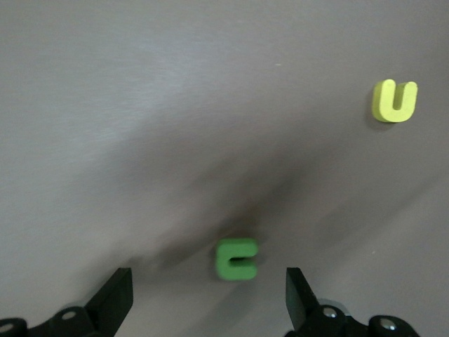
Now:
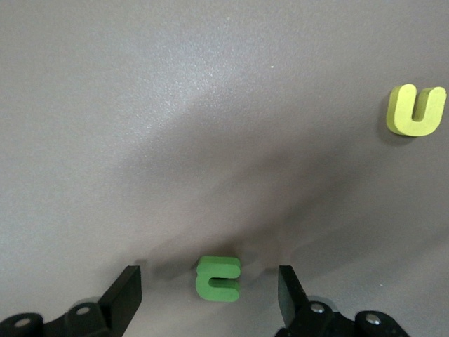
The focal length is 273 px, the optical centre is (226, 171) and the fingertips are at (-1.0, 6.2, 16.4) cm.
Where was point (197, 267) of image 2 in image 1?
[217, 249]
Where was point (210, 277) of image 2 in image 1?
[229, 258]
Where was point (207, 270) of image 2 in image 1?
[227, 251]
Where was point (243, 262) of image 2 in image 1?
[258, 241]
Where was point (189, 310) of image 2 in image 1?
[209, 291]
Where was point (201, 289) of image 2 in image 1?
[221, 270]
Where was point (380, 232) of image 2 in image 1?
[371, 205]
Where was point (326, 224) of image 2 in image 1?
[328, 201]
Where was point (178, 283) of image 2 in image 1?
[193, 268]
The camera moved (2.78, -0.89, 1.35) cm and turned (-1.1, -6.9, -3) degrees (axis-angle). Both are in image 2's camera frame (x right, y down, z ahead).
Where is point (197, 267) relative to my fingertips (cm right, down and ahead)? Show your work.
Same point in image 1: (217, 249)
Lens distortion: small
With the camera's turn undone = (217, 249) rotated by (1.1, 6.9, 3) degrees = (246, 244)
Shift in x = 246 − 197 = 49 px
Pixels from centre = 246 − 226 = 20 px
Depth = (focal length × move right − pixels from centre × move ahead) ÷ shift = (273 × 2.78 − 20 × 1.35) ÷ 49 = (758.94 − 27) ÷ 49 = 731.94 ÷ 49 = 14.9 cm
Right of the camera = (x − centre x) × depth ÷ focal length = (197 − 226) × 14.9 ÷ 273 = -1.6 cm
Down from the camera = (y − centre y) × depth ÷ focal length = (267 − 171) × 14.9 ÷ 273 = 5.2 cm
Offset = (right, down, depth) − fingertips = (-1.6, 5.2, 14.9) − (-1.0, 6.2, 16.4) = (-0.6, -1.0, -1.5) cm
Would the fingertips close on that exact spot? maybe
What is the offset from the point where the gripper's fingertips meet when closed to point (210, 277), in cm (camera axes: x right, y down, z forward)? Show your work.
Same point in image 1: (229, 258)
Lens distortion: small
With the camera's turn undone = (229, 258) rotated by (1.1, 6.9, 3) degrees = (258, 254)
Shift in x = 258 − 210 = 48 px
Pixels from centre = 258 − 226 = 32 px
Depth = (focal length × move right − pixels from centre × move ahead) ÷ shift = (273 × 2.78 − 32 × 1.35) ÷ 48 = (758.94 − 43.2) ÷ 48 = 715.74 ÷ 48 = 14.9 cm
Right of the camera = (x − centre x) × depth ÷ focal length = (210 − 226) × 14.9 ÷ 273 = -0.9 cm
Down from the camera = (y − centre y) × depth ÷ focal length = (277 − 171) × 14.9 ÷ 273 = 5.8 cm
Offset = (right, down, depth) − fingertips = (-0.9, 5.8, 14.9) − (-1.0, 6.2, 16.4) = (0.1, -0.4, -1.5) cm
Would the fingertips close on that exact spot? yes
